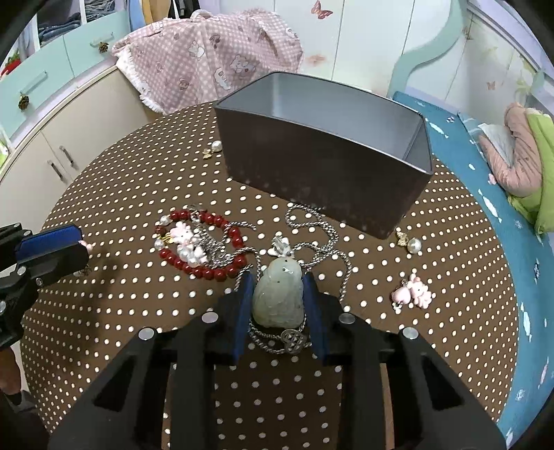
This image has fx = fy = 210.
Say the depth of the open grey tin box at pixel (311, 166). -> about 12.6 cm
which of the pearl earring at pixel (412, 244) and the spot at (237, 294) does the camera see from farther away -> the pearl earring at pixel (412, 244)
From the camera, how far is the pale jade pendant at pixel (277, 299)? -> about 11.1 cm
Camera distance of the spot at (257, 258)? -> about 13.7 cm
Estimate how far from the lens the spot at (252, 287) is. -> about 11.0 cm
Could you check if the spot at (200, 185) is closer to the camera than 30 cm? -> yes
